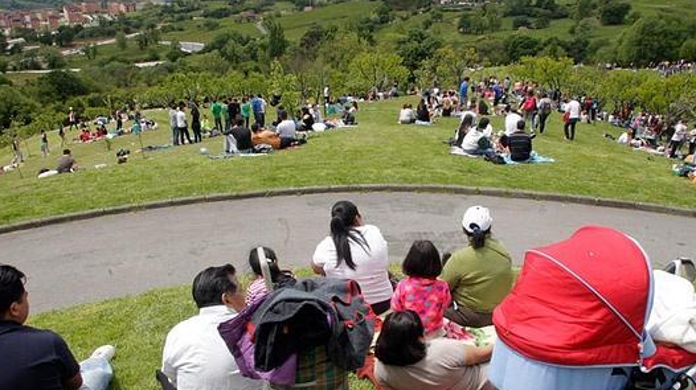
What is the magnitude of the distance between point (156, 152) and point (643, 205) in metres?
17.0

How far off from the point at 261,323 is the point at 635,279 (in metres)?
2.41

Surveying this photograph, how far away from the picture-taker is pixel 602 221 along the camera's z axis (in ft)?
38.8

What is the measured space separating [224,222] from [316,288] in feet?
26.4

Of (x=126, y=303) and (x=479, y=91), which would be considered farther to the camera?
(x=479, y=91)

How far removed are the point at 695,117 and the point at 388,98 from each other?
69.1ft

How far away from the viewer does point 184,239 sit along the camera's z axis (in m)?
10.9

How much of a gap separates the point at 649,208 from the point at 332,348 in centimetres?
1141

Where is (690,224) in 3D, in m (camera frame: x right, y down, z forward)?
(7.66, 0.65, 11.93)

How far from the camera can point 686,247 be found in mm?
10670

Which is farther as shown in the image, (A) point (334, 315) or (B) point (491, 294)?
(B) point (491, 294)

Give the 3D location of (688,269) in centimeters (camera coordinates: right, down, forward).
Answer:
(274, 59, 428)

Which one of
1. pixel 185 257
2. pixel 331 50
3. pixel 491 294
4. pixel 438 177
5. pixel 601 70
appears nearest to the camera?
pixel 491 294

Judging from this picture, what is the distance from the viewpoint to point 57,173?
1806 cm

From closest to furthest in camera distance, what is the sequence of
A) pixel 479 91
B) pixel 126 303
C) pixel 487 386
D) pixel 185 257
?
1. pixel 487 386
2. pixel 126 303
3. pixel 185 257
4. pixel 479 91

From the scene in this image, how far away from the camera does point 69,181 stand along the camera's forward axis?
48.9 feet

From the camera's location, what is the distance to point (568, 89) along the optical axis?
152 ft

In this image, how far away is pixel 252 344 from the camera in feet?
12.2

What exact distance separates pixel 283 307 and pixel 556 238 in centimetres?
872

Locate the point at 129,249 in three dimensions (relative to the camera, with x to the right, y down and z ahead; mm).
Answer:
(-4249, 1050, 10622)

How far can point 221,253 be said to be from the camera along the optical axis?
10.3 metres

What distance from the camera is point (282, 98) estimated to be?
88.5 ft

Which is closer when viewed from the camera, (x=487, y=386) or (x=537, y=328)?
(x=537, y=328)
